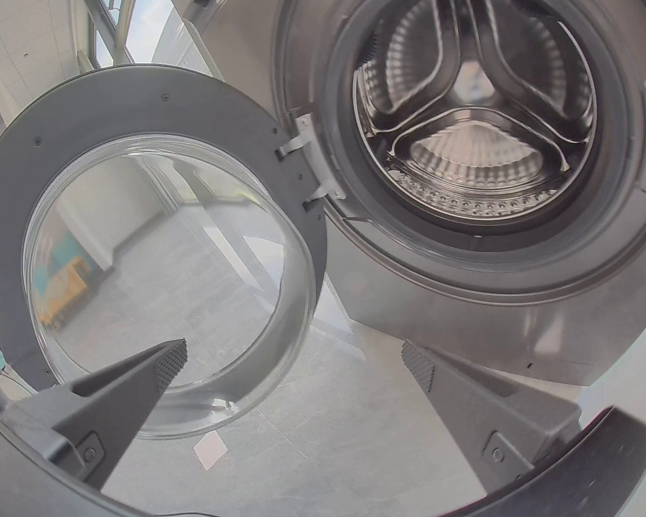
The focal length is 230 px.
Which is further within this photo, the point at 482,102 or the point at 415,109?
the point at 415,109

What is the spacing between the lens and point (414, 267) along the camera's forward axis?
0.337 meters

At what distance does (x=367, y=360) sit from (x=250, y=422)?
32.7 cm

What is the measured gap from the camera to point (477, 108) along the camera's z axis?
0.342 meters

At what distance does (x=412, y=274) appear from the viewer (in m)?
0.344

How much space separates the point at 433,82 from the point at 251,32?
34.9 centimetres

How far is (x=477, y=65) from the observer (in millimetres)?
281

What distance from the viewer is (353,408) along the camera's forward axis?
1.536 feet

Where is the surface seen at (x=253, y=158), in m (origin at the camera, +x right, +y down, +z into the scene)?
(-0.077, -0.113, 0.239)

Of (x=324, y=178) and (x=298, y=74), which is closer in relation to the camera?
(x=298, y=74)

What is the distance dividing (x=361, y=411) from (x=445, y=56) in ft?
2.319

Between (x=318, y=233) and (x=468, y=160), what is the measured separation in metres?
0.353

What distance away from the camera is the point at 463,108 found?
35.7 centimetres

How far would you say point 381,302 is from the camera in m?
0.455

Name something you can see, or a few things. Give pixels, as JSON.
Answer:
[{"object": "door", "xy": [147, 242]}]

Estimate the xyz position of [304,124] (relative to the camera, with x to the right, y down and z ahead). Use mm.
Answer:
(-19, -167, 260)

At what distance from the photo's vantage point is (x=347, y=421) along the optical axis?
17.70 inches

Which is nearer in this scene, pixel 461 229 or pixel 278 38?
pixel 278 38
